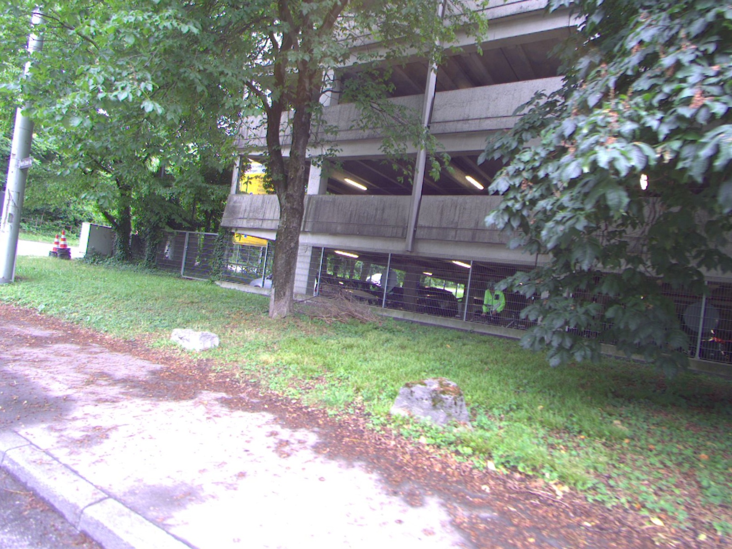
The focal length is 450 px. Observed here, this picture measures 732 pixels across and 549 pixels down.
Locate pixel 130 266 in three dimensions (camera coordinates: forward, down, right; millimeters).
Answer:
(19884, -346, -10130)

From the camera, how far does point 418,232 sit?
12.5 m

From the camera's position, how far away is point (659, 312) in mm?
4332

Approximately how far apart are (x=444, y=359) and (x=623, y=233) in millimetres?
2982

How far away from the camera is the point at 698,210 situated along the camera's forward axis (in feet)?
11.6

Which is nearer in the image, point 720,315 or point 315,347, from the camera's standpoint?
point 315,347

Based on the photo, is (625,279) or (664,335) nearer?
(664,335)

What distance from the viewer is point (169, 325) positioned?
26.1 ft

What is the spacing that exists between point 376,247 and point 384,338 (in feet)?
19.2

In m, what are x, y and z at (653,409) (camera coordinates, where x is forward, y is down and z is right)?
(5.20, 1.55, 3.42)

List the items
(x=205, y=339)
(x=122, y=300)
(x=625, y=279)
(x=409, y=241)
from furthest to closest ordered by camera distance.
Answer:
(x=409, y=241) > (x=122, y=300) > (x=205, y=339) > (x=625, y=279)

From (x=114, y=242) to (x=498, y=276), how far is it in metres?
16.6

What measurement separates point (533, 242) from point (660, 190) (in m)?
2.04

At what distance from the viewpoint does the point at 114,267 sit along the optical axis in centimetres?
1881

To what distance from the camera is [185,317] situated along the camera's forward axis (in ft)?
28.7

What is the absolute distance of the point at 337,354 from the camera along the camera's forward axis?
21.7ft

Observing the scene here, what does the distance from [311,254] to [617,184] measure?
12157 millimetres

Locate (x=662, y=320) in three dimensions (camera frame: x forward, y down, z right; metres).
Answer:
(4.32, 0.44, 2.92)

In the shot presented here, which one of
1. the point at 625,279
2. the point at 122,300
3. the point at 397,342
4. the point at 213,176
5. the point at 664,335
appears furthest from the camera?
the point at 213,176

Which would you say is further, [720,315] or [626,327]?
[720,315]

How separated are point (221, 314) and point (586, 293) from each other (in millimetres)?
7032

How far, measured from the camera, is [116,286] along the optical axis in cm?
1292

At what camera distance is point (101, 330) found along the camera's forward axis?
727 centimetres
